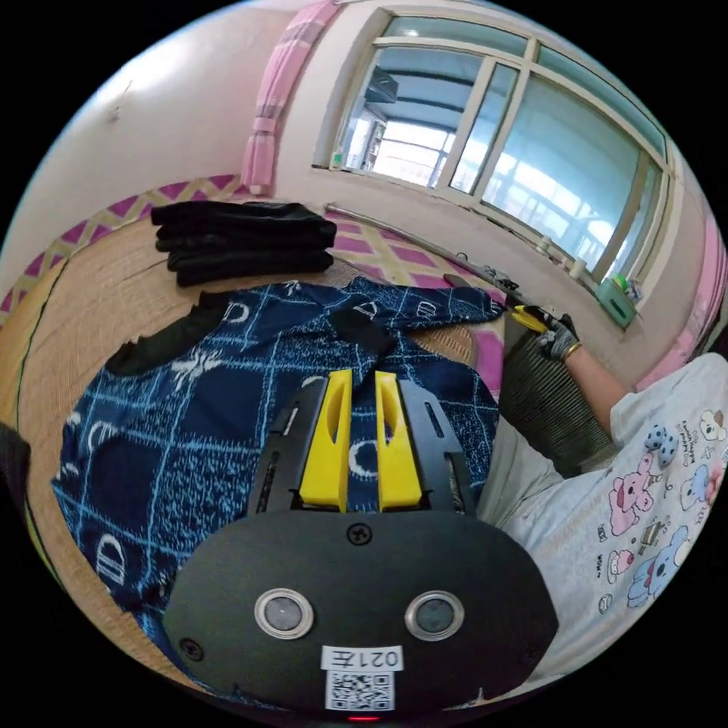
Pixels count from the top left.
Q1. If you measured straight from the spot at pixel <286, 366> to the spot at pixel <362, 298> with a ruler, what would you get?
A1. 264 mm

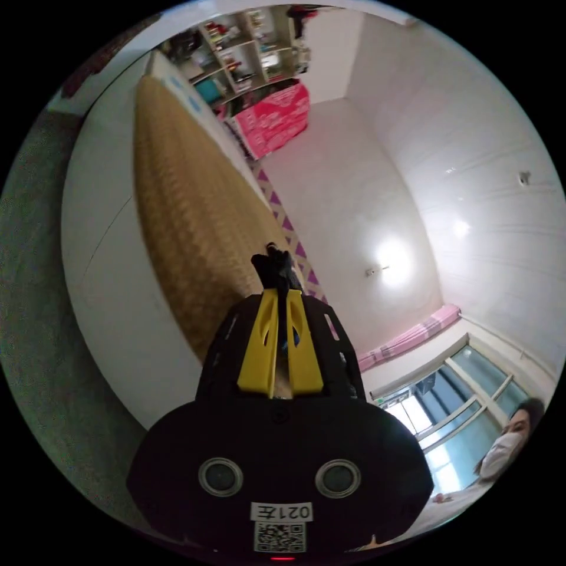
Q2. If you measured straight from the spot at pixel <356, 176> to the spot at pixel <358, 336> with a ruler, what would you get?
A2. 2652 mm

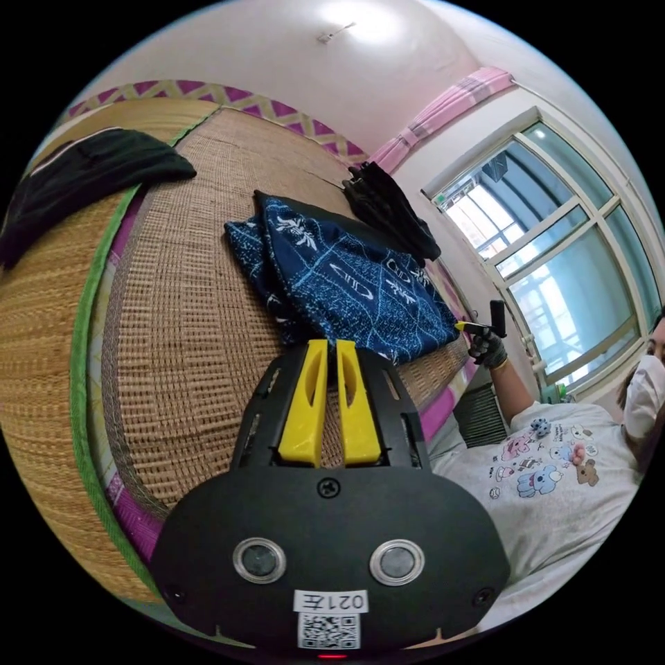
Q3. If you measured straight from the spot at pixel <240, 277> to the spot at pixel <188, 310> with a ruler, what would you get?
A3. 92 mm

